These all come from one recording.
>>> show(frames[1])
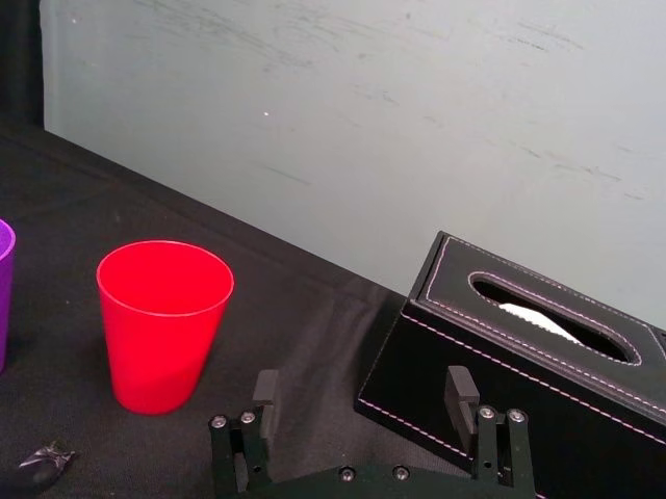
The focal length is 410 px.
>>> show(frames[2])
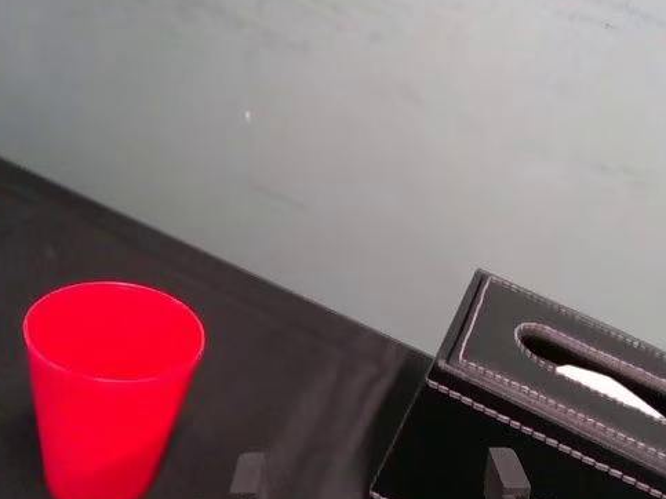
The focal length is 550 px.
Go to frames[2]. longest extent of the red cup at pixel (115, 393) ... 0.093 metres
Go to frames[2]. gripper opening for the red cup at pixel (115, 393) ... 0.056 metres
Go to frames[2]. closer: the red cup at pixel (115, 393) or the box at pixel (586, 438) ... the red cup
